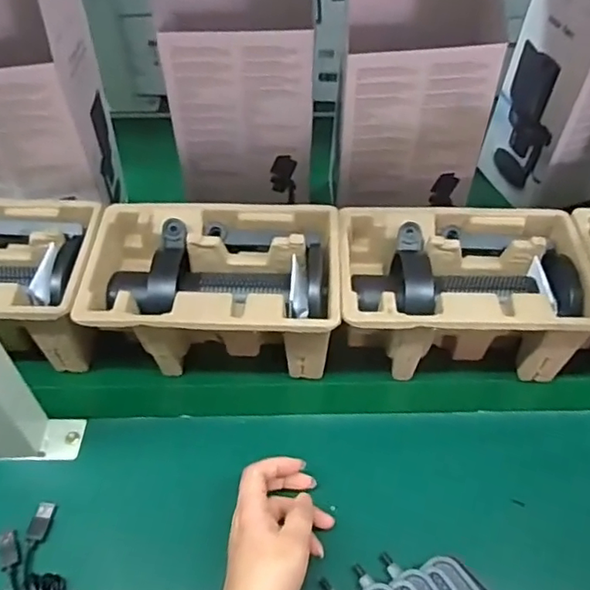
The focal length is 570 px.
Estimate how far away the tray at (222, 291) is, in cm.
55.8
